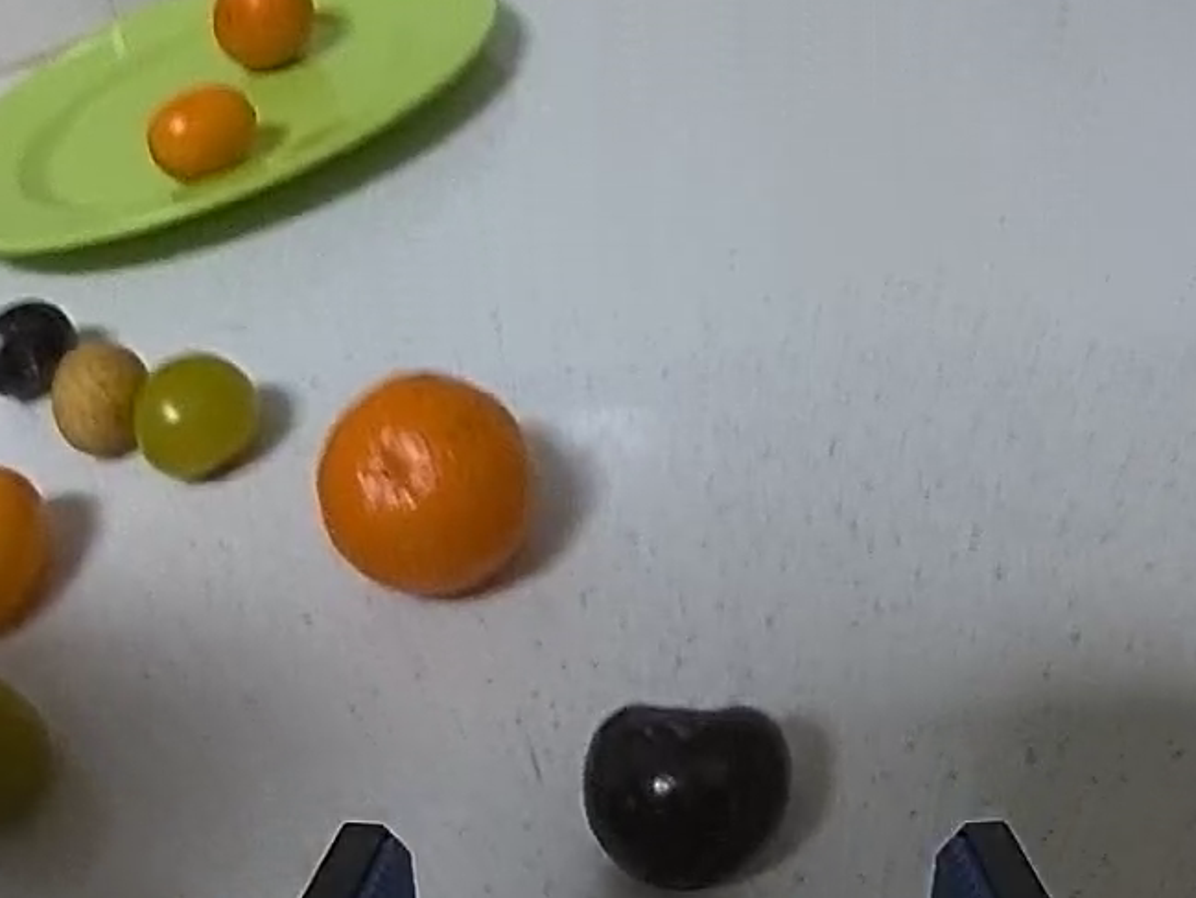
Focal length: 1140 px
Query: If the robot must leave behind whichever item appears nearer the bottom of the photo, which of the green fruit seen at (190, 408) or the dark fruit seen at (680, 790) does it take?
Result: the green fruit
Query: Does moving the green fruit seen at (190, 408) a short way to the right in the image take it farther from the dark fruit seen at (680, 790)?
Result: no
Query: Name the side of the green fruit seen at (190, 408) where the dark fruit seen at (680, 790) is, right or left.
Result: right
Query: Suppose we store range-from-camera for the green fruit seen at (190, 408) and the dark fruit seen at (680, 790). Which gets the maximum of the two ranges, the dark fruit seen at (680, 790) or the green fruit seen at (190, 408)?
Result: the green fruit
